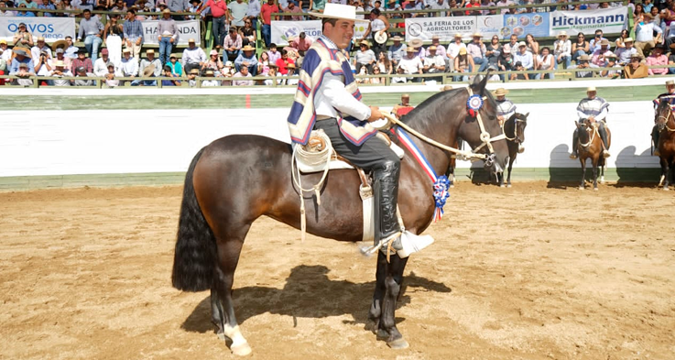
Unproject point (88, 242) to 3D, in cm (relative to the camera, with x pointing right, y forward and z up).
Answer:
(-435, 903, -109)

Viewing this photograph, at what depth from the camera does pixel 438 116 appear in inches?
208

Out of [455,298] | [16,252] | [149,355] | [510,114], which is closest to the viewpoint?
[149,355]

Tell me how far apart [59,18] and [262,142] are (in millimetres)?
16950

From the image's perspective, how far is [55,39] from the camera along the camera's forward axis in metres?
18.2

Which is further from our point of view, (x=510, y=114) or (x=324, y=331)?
(x=510, y=114)

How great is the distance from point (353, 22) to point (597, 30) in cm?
1640

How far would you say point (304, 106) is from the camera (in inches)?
189

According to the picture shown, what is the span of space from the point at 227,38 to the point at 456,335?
16.3 m

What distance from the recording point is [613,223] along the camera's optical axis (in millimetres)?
9982

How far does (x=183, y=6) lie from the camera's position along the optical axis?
21097 millimetres

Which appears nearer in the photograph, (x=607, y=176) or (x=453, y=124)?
(x=453, y=124)

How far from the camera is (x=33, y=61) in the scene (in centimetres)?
1682

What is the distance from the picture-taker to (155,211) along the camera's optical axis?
12.1m

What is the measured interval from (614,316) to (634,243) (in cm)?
358

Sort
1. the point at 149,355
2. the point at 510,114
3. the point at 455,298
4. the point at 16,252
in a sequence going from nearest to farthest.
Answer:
the point at 149,355 → the point at 455,298 → the point at 16,252 → the point at 510,114

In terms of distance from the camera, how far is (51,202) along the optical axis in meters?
13.4

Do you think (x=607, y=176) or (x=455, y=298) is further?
(x=607, y=176)

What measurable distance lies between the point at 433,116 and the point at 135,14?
16.9 metres

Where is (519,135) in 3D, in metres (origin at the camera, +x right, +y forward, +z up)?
(5.29, 15.00, 1.30)

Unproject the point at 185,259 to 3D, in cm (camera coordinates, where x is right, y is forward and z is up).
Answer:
(-148, 504, -78)

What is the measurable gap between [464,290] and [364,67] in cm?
1336

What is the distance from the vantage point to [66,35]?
18330mm
